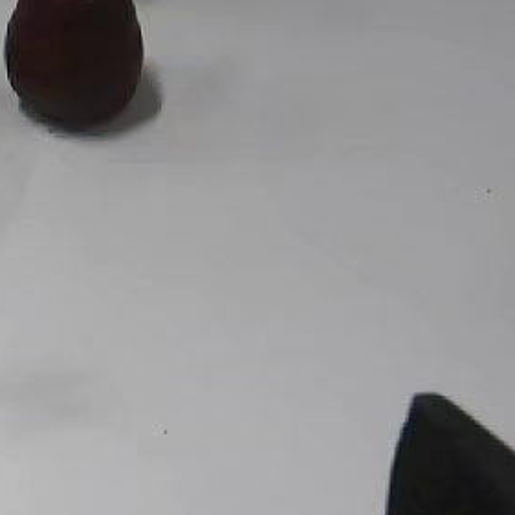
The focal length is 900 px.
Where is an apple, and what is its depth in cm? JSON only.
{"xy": [76, 35], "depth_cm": 44.4}
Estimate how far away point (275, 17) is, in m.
0.513
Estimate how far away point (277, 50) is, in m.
0.496
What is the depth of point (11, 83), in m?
0.475
